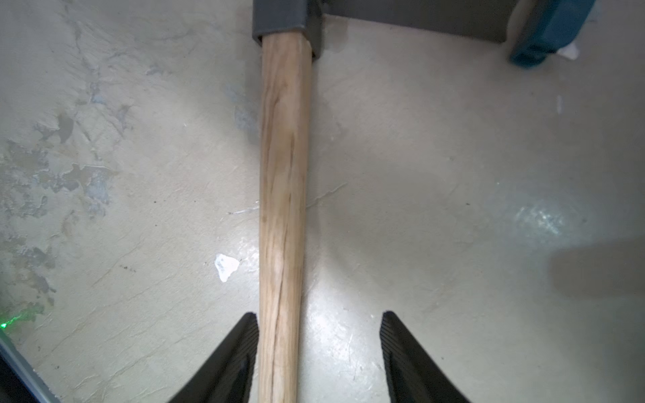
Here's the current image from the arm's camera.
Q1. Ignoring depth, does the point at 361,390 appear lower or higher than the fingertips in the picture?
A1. lower

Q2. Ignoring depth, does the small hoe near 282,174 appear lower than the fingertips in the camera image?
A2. no

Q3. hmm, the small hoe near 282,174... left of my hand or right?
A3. left

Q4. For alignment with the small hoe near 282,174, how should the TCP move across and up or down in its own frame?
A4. 2.1 cm left, 4.4 cm up

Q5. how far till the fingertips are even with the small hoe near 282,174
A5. 5.5 cm

